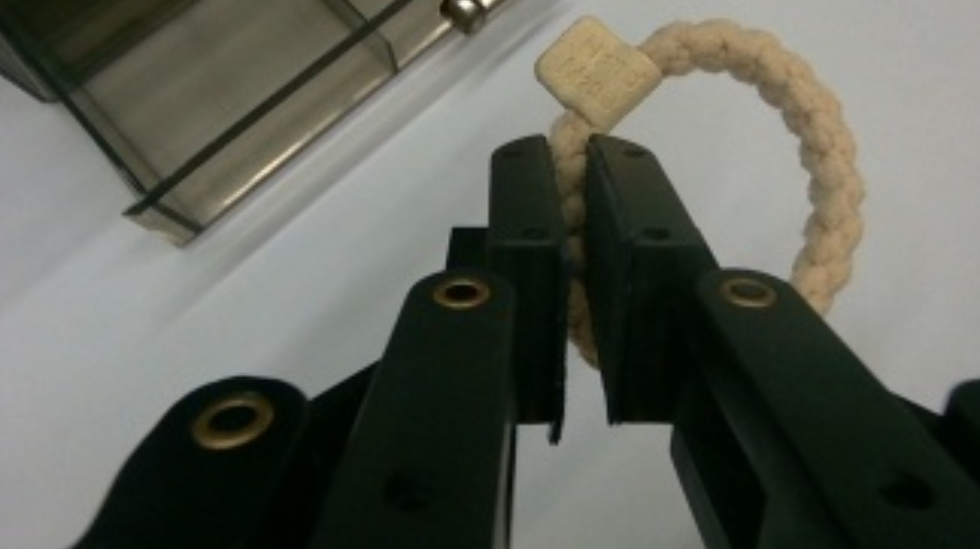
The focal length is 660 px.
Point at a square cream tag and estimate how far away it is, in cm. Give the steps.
Location: (599, 74)
Opposite edges: (560, 37), (631, 107)
Size in the image = √((631 − 560)² + (107 − 37)²) = 100 px
True size ≈ 1.5 cm
Distance = focal length × true size ÷ size in the image = 660 × 1.5 ÷ 100 = 9.9 cm
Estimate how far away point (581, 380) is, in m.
0.171
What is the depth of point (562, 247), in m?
0.082
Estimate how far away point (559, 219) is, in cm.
8.7
